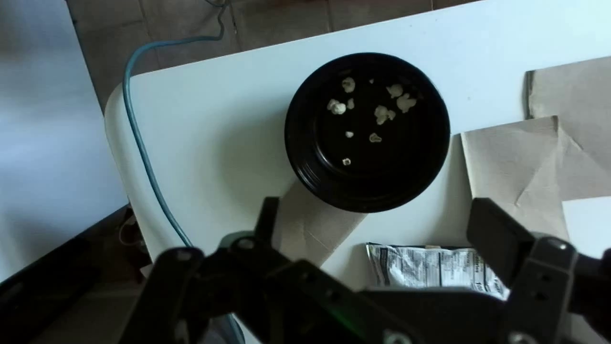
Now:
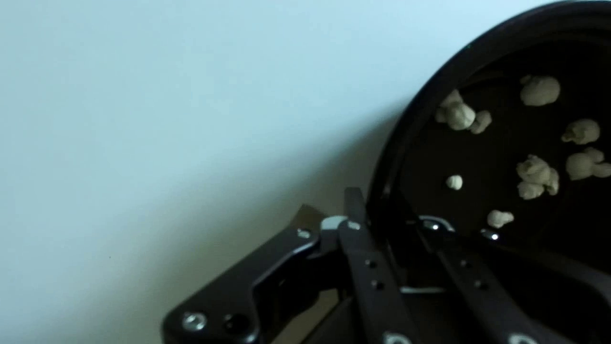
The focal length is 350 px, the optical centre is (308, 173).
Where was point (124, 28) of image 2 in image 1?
[248, 88]
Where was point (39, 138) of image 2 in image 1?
[207, 122]
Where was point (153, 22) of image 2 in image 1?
[259, 87]
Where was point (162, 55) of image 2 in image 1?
[259, 100]
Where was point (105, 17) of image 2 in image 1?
[242, 83]
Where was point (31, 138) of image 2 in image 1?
[204, 122]
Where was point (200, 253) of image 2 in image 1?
[256, 184]
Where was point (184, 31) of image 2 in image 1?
[269, 93]
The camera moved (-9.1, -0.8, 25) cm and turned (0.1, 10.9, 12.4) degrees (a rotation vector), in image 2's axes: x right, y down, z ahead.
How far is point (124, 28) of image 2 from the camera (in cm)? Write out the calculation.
In image 1: (248, 88)
Lens distortion: small
Corrected for the turn = (248, 88) rotated by (-0.1, -10.9, -12.4) degrees = (159, 107)
Parallax in y = 107 - 28 = 79 px
Pixels from centre = 107 - 173 = -66 px
Depth = (focal length · move down - pixels from centre · move ahead) / parallax = (350 · (-0.8) - (-66) · 25) / 79 = (-280 - (-1650)) / 79 = 1370 / 79 = 17.3 cm
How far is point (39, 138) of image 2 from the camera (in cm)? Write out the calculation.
In image 1: (207, 122)
Lens distortion: small
Corrected for the turn = (207, 122) rotated by (-0.1, -10.9, -12.4) degrees = (121, 151)
Parallax in x = 121 - 39 = 82 px
Pixels from centre = 121 - 308 = -187 px
Depth = (focal length · move right - pixels from centre · move ahead) / parallax = (350 · (-9.1) - (-187) · 25) / 82 = (-3185 - (-4675)) / 82 = 1490 / 82 = 18.2 cm
